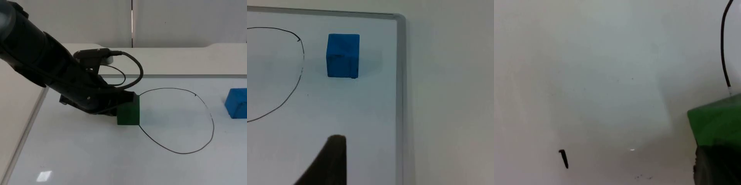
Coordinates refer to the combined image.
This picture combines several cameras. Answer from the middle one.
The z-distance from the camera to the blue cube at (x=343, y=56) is 44.8 centimeters.
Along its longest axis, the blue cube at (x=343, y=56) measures 6.9 centimeters.
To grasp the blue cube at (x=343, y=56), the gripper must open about 4.9 centimeters.
